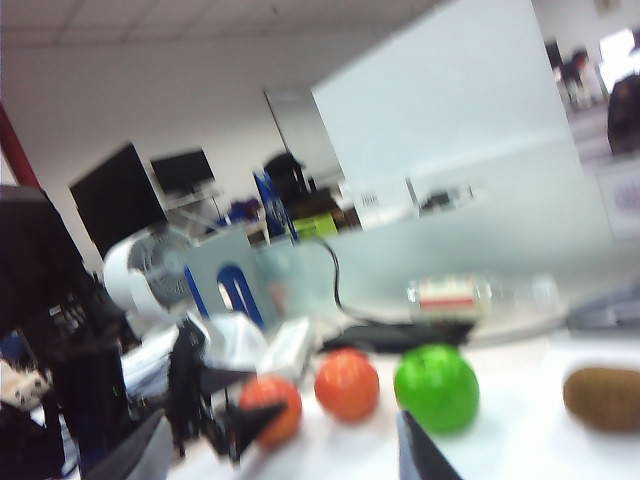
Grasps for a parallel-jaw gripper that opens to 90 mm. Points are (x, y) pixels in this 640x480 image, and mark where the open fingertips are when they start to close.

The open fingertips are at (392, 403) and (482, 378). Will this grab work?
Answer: Yes

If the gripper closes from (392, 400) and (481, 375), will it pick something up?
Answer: Yes

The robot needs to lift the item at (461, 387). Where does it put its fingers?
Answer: [[392, 404], [481, 375]]

